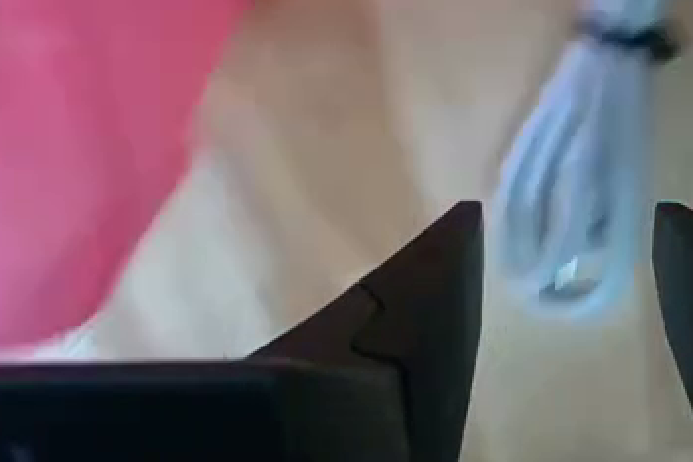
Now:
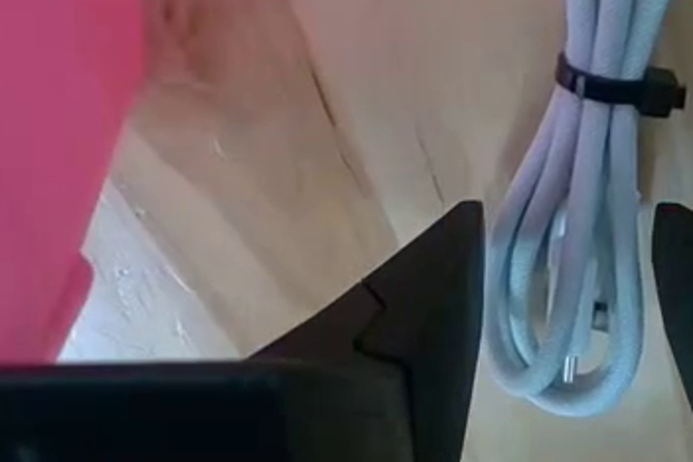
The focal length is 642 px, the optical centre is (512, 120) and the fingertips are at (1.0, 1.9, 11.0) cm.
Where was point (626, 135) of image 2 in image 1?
[635, 79]
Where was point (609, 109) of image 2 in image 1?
[623, 50]
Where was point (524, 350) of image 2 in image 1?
[523, 257]
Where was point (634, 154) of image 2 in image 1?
[641, 97]
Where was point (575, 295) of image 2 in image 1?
[572, 212]
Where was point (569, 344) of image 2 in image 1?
[568, 250]
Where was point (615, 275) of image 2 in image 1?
[614, 200]
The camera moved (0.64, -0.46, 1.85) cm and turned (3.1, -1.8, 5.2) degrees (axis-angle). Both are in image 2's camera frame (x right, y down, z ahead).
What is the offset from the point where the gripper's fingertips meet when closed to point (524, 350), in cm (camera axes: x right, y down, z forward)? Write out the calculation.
In image 1: (523, 257)
Lens distortion: small
Corrected for the turn = (523, 257) rotated by (-3.1, 1.8, -5.2) degrees = (558, 291)
Shift in y = 291 - 350 = -59 px
Pixels from centre = 291 - 120 = 171 px
Depth = (focal length * move down - pixels from centre * move ahead) / shift = (642 * (-0.46) - 171 * 1.85) / (-59) = (-295.32 - 316.35) / (-59) = -611.67 / (-59) = 10.4 cm
Right of the camera = (x - centre x) * depth / focal length = (524 - 512) * 10.4 / 642 = 0.2 cm
Down from the camera = (y - centre y) * depth / focal length = (350 - 120) * 10.4 / 642 = 3.7 cm
From the fingertips = (right, down, depth) - fingertips = (0.2, 3.7, 10.4) - (1.0, 1.9, 11.0) = (-0.8, 1.8, -0.6) cm
Between the fingers? maybe
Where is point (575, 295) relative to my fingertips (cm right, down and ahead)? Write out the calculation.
In image 1: (572, 212)
Lens distortion: small
Corrected for the turn = (572, 212) rotated by (-3.1, 1.8, -5.2) degrees = (603, 241)
Shift in y = 241 - 295 = -54 px
Pixels from centre = 241 - 120 = 121 px
Depth = (focal length * move down - pixels from centre * move ahead) / shift = (642 * (-0.46) - 121 * 1.85) / (-54) = (-295.32 - 223.85) / (-54) = -519.17 / (-54) = 9.6 cm
Right of the camera = (x - centre x) * depth / focal length = (575 - 512) * 9.6 / 642 = 0.9 cm
Down from the camera = (y - centre y) * depth / focal length = (295 - 120) * 9.6 / 642 = 2.6 cm
From the fingertips = (right, down, depth) - fingertips = (0.9, 2.6, 9.6) - (1.0, 1.9, 11.0) = (-0.1, 0.7, -1.4) cm
Between the fingers? yes
